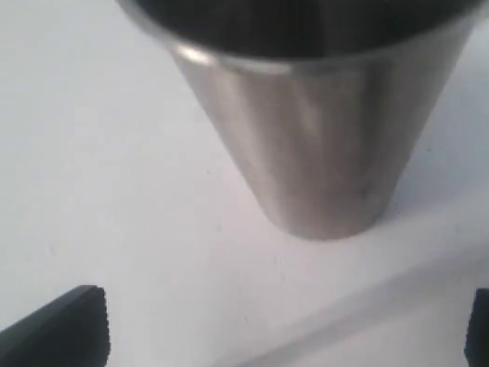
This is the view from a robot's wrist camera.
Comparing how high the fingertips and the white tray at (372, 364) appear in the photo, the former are higher.
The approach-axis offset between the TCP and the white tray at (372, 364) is 3.3 centimetres.
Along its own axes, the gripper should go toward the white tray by 3.1 centimetres to the right and 4.5 centimetres down.
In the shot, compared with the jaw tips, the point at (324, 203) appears higher.
